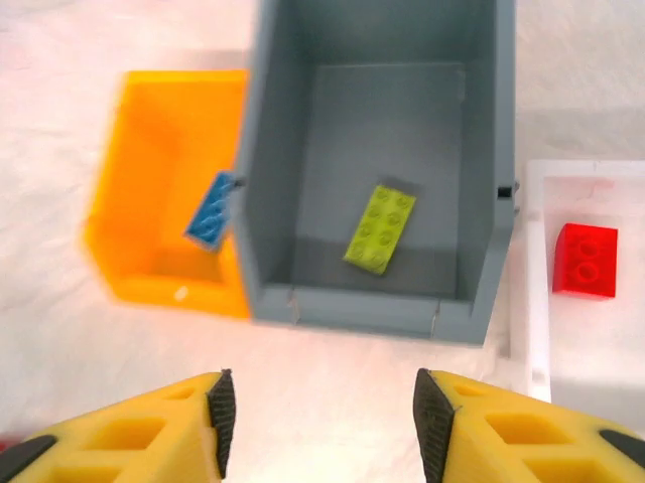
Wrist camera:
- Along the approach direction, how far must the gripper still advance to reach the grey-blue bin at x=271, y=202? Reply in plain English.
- Moving straight along its axis, the tool tip reaches the level of the grey-blue bin at x=271, y=202 after 0.181 m.
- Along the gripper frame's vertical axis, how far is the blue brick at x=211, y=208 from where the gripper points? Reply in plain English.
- The up/down offset of the blue brick at x=211, y=208 from the tool axis, in the gripper's frame, is 0.045 m down.
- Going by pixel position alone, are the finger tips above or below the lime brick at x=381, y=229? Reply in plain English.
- The finger tips appear below the lime brick at x=381, y=229 in the frame.
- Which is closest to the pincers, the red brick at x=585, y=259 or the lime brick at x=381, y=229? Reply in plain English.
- Relative to the fingertips, the closer of the red brick at x=585, y=259 and the lime brick at x=381, y=229 is the lime brick.
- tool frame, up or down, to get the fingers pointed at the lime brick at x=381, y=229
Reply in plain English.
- To aim directly at the lime brick at x=381, y=229, the end effector must shift, in its own frame, down.
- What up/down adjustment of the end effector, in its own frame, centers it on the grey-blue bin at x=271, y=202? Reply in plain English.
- The up/down move of the end effector in its own frame that lines it up with the grey-blue bin at x=271, y=202 is 0.020 m down.
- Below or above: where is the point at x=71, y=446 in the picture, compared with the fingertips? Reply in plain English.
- The point at x=71, y=446 appears below the fingertips in the picture.
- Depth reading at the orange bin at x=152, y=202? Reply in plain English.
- The picture puts the orange bin at x=152, y=202 at a depth of 0.343 m.
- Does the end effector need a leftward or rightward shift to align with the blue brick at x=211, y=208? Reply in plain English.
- To line up with the blue brick at x=211, y=208, the gripper must shift left.
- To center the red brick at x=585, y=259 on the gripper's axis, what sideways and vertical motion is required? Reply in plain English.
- The sideways and vertical offset from the gripper's axis to the red brick at x=585, y=259 is 0.179 m to the right and 0.055 m down.
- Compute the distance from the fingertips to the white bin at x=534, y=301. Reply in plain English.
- The distance separating the white bin at x=534, y=301 from the fingertips is 0.171 m.
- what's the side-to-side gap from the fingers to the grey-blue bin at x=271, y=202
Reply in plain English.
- The lateral shift required before the jaws line up with the grey-blue bin at x=271, y=202 is 0.033 m to the left.
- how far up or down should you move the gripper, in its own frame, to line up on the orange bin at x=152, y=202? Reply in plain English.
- The TCP, moving up or down in the gripper frame to center on the orange bin at x=152, y=202, needs to go 0.048 m down.
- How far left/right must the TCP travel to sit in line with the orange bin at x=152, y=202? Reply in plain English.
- In the left-right direction, the orange bin at x=152, y=202 is displaced from the claw by 0.146 m to the left.
